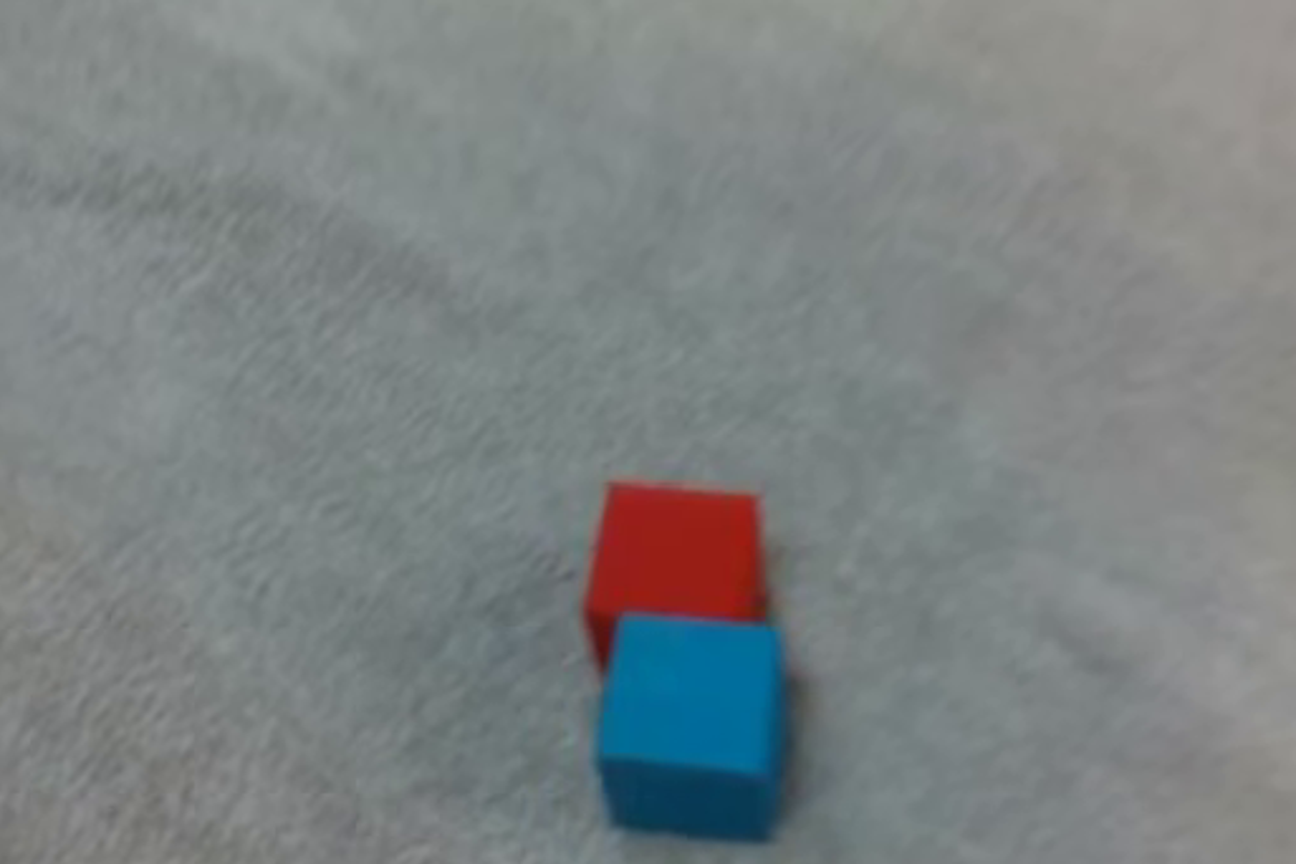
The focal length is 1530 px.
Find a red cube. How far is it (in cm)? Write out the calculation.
Location: (675, 554)
Edges: (589, 577), (765, 562)
Size in pixels = sqrt((765 - 589)^2 + (577 - 562)^2) = 177 px
True size ≈ 4.1 cm
Depth = focal length * true size / size in pixels = 1530 * 4.1 / 177 = 35.4 cm
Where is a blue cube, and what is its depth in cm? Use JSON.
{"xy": [690, 723], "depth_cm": 33.7}
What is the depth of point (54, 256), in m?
0.487
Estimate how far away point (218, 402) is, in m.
0.452
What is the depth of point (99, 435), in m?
0.448
